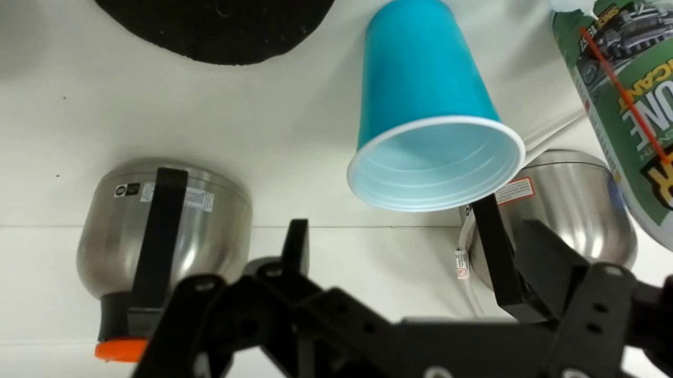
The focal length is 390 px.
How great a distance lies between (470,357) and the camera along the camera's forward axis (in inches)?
3.32

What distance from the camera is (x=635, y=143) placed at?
196mm

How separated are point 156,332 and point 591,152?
0.438 metres

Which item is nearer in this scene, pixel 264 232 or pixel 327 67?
pixel 327 67

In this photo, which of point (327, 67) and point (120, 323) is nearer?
point (327, 67)

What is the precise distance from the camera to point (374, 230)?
0.557 metres

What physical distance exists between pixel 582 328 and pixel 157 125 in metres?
0.365

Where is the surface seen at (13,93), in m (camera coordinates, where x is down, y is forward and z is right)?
(-0.081, 0.322, -0.271)

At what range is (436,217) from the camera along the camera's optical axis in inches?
21.08

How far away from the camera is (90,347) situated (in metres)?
0.469

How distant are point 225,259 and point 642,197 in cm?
34.3

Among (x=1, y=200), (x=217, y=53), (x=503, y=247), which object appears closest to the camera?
(x=217, y=53)

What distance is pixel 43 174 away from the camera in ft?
1.411

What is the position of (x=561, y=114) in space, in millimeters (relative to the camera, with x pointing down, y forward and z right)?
(-69, 350, 201)

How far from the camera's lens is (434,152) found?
0.248 metres

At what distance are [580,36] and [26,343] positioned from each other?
64.2 centimetres

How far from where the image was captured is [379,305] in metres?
0.511

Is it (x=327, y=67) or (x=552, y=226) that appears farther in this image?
(x=552, y=226)

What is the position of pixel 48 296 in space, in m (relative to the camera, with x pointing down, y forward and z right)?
(0.136, 0.494, -0.372)

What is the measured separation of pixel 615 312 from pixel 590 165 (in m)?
0.362

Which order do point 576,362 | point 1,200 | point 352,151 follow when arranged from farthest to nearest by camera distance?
1. point 1,200
2. point 352,151
3. point 576,362

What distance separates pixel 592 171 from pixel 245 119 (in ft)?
1.137

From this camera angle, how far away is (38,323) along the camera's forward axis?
48.0 centimetres
